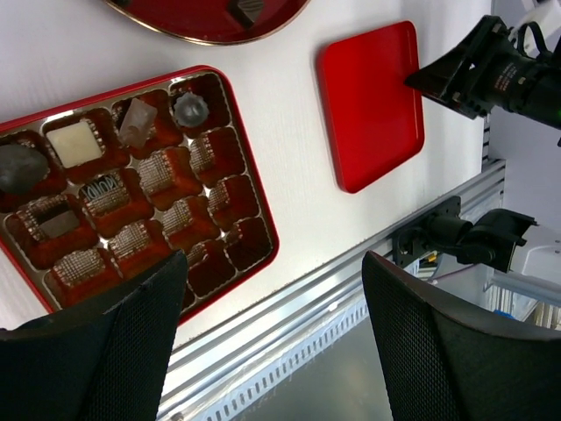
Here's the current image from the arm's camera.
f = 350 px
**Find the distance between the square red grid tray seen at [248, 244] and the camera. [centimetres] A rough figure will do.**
Close to 35 centimetres.

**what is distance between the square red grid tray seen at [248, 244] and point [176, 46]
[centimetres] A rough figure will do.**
roughly 19 centimetres

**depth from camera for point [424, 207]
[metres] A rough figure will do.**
Around 0.59 metres.

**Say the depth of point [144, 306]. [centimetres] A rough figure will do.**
9 centimetres.

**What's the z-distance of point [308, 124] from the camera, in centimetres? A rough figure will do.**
Roughly 40 centimetres from the viewpoint.

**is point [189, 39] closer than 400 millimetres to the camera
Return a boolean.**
true

